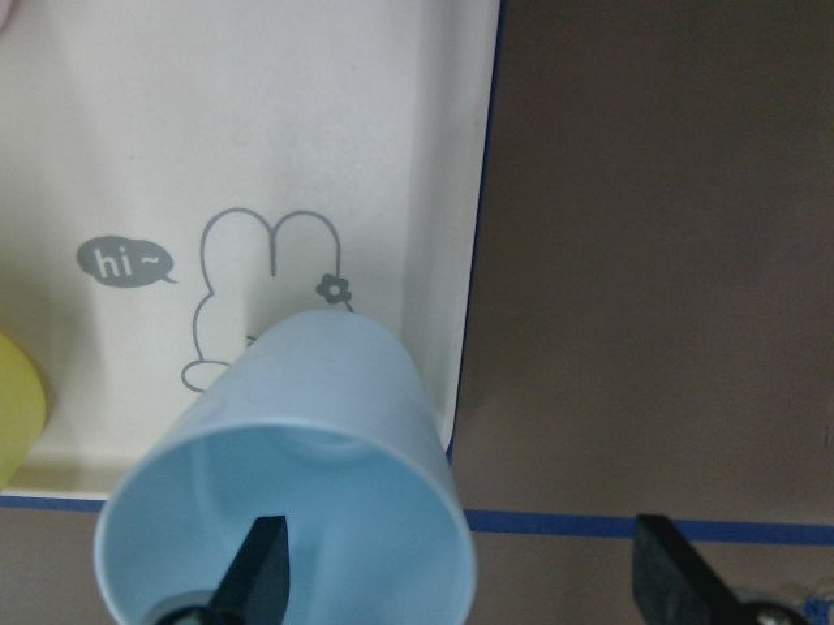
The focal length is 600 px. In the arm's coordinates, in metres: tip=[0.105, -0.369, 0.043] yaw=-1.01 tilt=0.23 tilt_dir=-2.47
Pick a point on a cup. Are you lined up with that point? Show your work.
Cup: pixel (369, 495)
Spot straight below the gripper: (452, 429)
Gap right in the picture ~ -0.027 m
Gap up in the picture ~ -0.004 m
Picture right, in the arm's axes = (cos(yaw), sin(yaw)) = (cos(-1.01), sin(-1.01)) = (0.532, -0.847)
Picture up, in the arm's axes = (-sin(yaw), cos(yaw)) = (0.847, 0.532)
Move = gap right * picture right + gap up * picture up = -0.027 * (0.532, -0.847) + (-0.004) * (0.847, 0.532) = (-0.018, 0.021) m
New position = tip + move = (0.105, -0.369) + (-0.018, 0.021) = (0.087, -0.348) m
Distance to move = sqrt((-0.018)**2 + 0.021**2) = 0.028 m
Lined up (within 0.02 m)? 0.028 >= 0.02, so no
